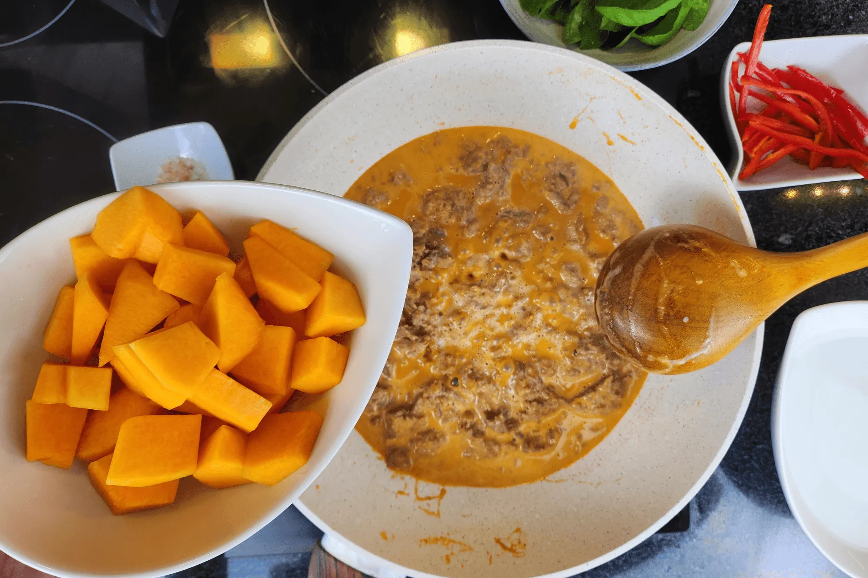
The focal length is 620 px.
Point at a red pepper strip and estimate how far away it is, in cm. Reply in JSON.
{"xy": [777, 125], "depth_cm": 36.1}
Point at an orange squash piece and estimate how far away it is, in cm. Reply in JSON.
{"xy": [133, 309], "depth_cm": 24.8}
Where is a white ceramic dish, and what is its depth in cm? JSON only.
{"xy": [167, 148], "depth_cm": 35.7}
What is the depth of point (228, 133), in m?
0.374
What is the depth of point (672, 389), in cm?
36.7
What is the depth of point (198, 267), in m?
0.252
